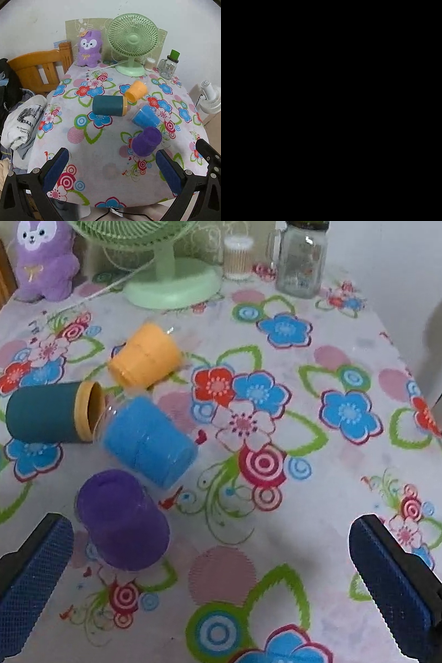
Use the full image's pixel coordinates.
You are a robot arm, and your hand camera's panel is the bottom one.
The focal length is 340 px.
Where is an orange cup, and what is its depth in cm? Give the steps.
Pixel: (146, 356)
Endpoints: (121, 386), (170, 336)
Size in pixels = sqrt((170 - 121)^2 + (386 - 336)^2) = 70 px
Physical size ≈ 8.1 cm
Depth = focal length * physical size / size in pixels = 340 * 8.1 / 70 = 39.3 cm
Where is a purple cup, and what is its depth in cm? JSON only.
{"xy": [123, 520], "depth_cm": 22.8}
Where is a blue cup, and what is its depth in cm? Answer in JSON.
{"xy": [150, 442], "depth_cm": 30.0}
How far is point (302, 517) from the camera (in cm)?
30.9
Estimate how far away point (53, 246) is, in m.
0.509
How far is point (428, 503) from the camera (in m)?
0.308
